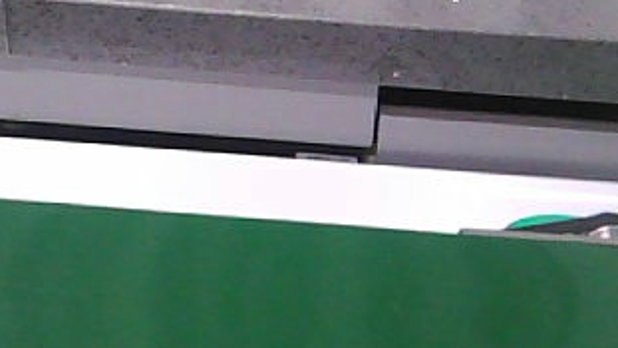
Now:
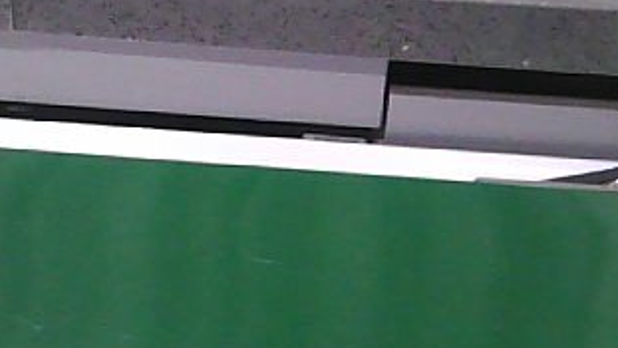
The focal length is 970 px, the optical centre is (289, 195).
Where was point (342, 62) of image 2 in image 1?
[334, 85]
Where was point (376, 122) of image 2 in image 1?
[368, 141]
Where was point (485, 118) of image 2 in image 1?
[474, 138]
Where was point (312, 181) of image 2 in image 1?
[302, 233]
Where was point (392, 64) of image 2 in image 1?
[382, 89]
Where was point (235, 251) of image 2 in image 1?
[226, 312]
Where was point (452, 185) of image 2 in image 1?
[436, 238]
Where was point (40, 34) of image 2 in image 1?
[36, 56]
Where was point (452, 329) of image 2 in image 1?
out of view
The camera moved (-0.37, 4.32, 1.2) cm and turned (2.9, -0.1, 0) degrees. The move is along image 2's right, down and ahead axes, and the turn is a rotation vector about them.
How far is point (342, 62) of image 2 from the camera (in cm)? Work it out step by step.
Same point in image 1: (334, 85)
Lens distortion: small
With the camera's turn undone = (334, 85) rotated by (-2.9, 0.1, 0) degrees = (335, 134)
Parallax in y = 134 - 62 = 72 px
Pixels from centre = 134 - 195 = -61 px
Depth = (focal length * move down - pixels from centre * move ahead) / parallax = (970 * 4.32 - (-61) * 1.2) / 72 = (4190.4 - (-73.2)) / 72 = 4263.6 / 72 = 59.2 cm
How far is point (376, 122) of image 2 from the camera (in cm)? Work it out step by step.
Same point in image 1: (368, 141)
Lens distortion: small
With the camera's turn undone = (368, 141) rotated by (-2.9, 0.1, 0) degrees = (370, 190)
Parallax in y = 190 - 122 = 68 px
Pixels from centre = 190 - 195 = -5 px
Depth = (focal length * move down - pixels from centre * move ahead) / parallax = (970 * 4.32 - (-5) * 1.2) / 68 = (4190.4 - (-6)) / 68 = 4196.4 / 68 = 61.7 cm
